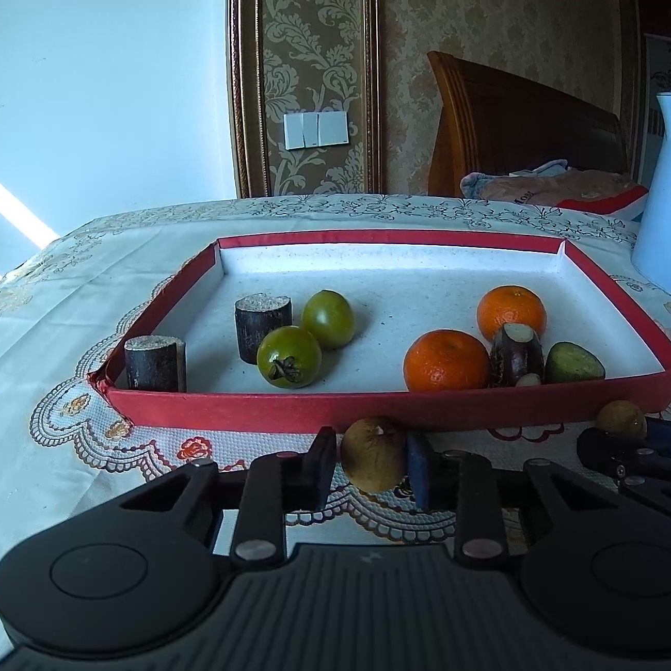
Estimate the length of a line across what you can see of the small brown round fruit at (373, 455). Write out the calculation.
True span ≈ 3.0 cm
Endpoints: (373, 417), (373, 492)
Span in pixels = 492 - 417 = 75 px
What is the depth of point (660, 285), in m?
0.323
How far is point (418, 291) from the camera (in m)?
0.288
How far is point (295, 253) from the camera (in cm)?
31.5
